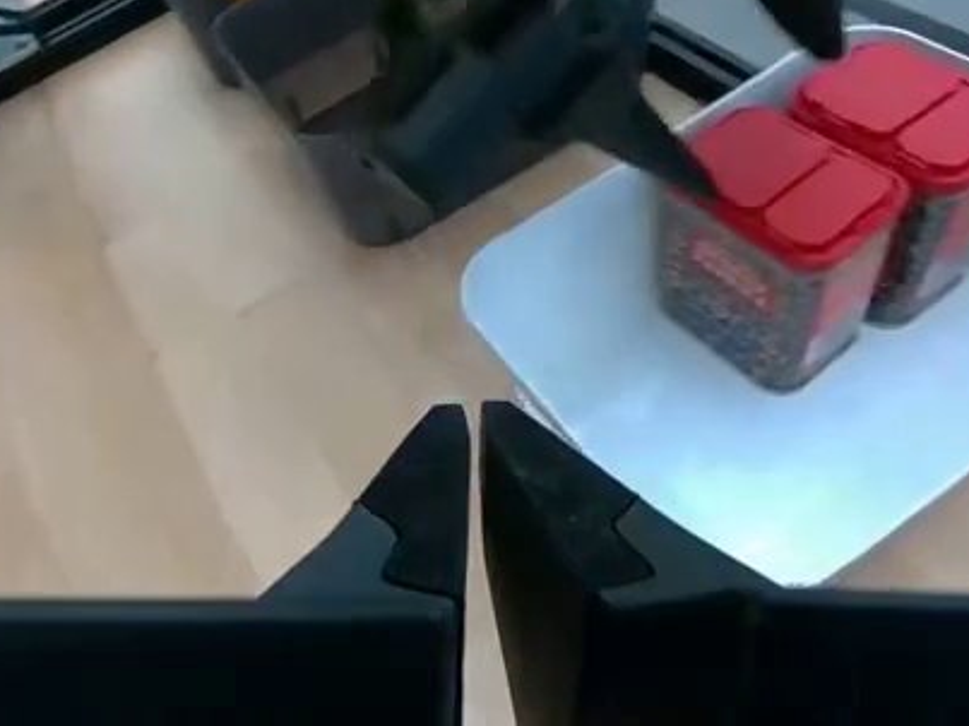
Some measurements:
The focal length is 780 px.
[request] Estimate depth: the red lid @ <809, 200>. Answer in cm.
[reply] Around 24.4 cm.
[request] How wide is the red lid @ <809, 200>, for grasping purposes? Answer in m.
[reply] Approximately 0.063 m.
